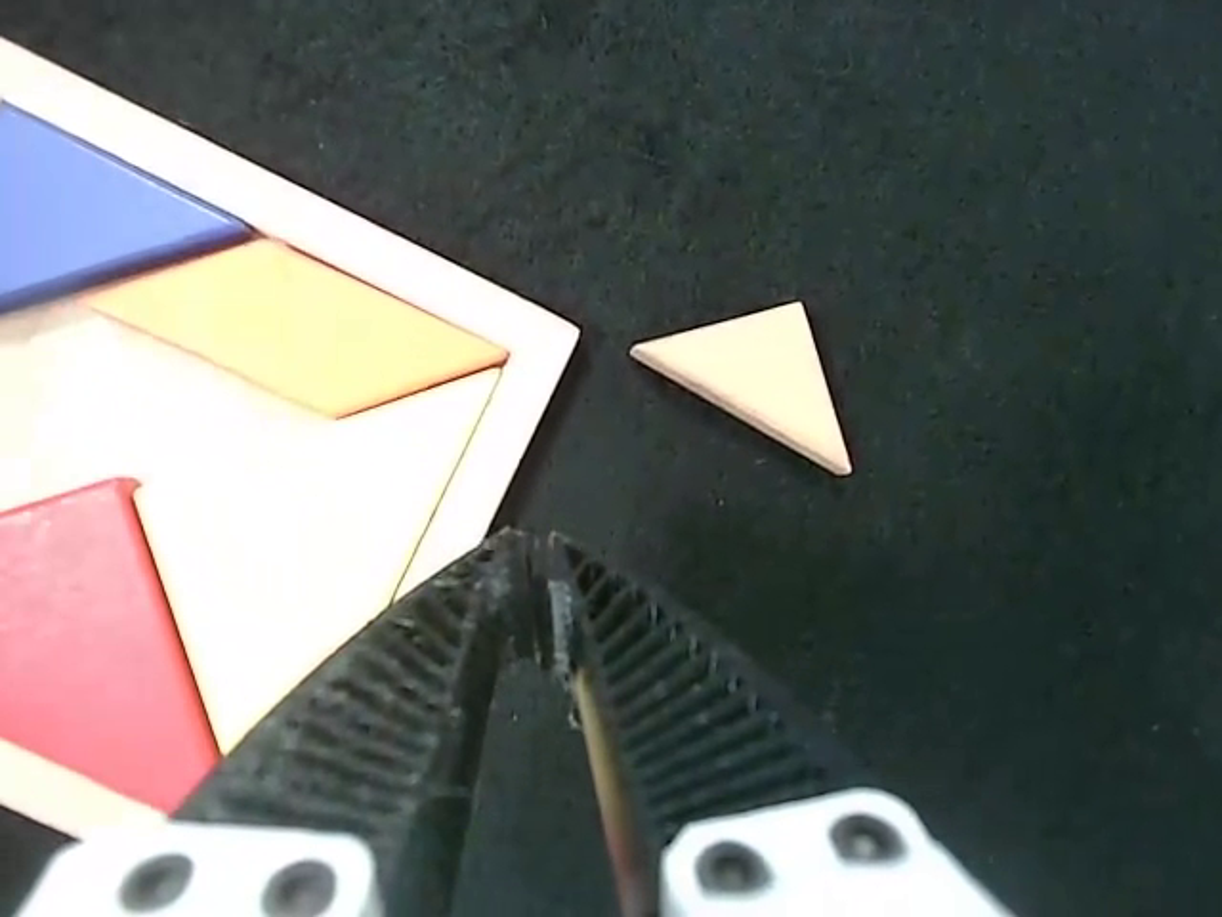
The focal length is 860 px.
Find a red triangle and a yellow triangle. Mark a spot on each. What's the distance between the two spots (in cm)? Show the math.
Red triangle: pixel (100, 698), depth ≈ 15.8 cm
Yellow triangle: pixel (753, 363), depth ≈ 17.1 cm
Offset in the image plane ≈ 13.6 cm
Depth offset = 17.1 − 15.8 = 1.3 cm
Total distance = √(offset in the image plane² + depth offset²) = √(13.6² + 1.3²) = 13.7 cm
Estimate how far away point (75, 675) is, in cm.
15.8
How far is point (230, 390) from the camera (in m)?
0.165
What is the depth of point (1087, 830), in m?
0.178
